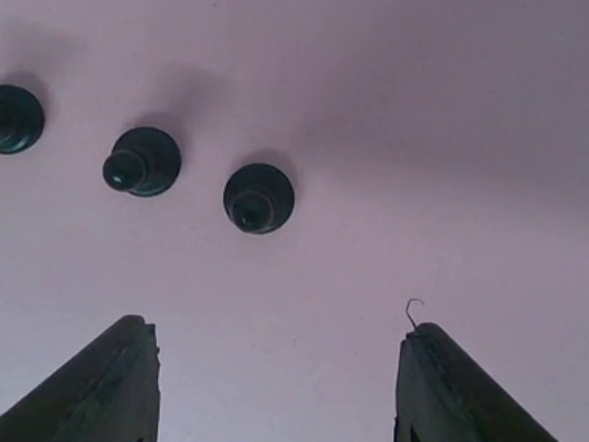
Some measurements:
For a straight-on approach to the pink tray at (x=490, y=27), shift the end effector 4.5 cm right and 3.6 cm up.
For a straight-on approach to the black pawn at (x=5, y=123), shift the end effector 6.0 cm left and 1.9 cm up.
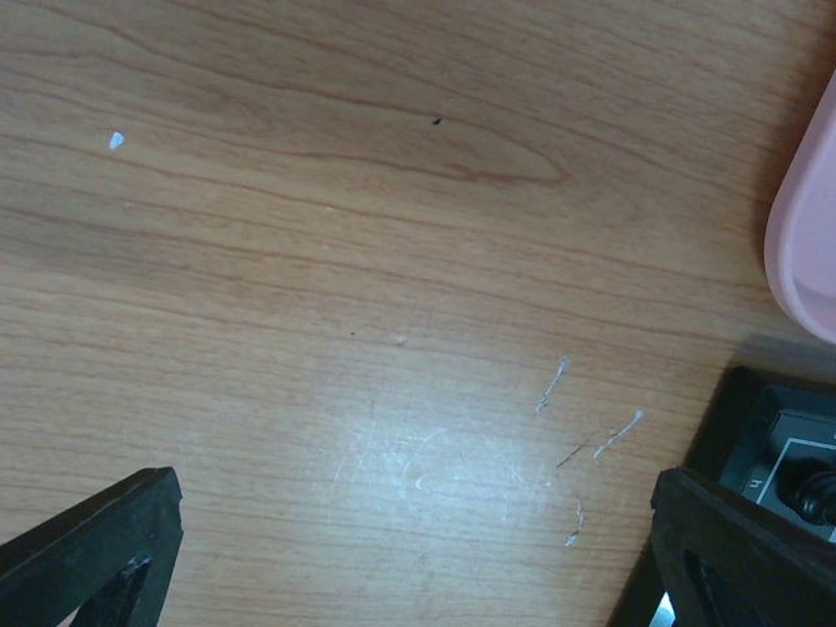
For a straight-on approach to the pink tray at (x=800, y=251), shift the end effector 10.9 cm right and 2.7 cm up.
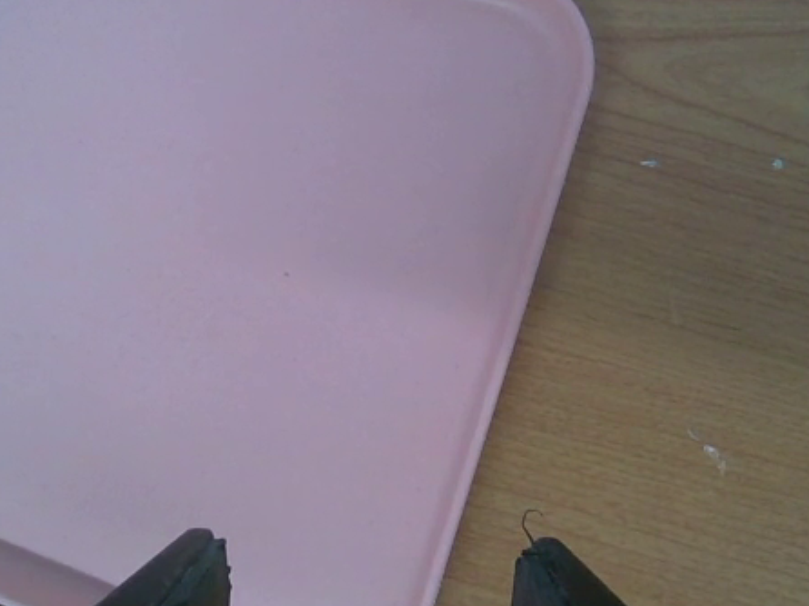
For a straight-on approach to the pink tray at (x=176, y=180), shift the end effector 6.4 cm left and 1.6 cm up.
